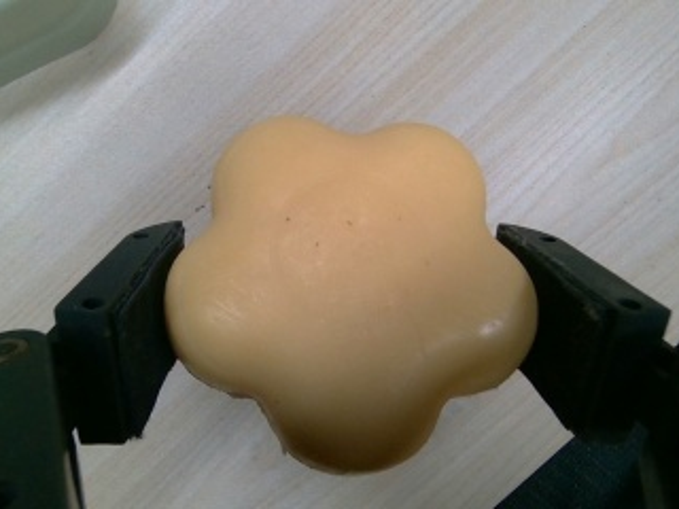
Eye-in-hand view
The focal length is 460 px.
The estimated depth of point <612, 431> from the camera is 78 millimeters.
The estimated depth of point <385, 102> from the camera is 149 millimeters.
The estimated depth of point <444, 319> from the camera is 77 millimeters.
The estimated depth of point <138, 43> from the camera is 138 millimeters.
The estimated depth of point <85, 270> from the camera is 142 millimeters.
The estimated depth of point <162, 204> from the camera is 143 millimeters.
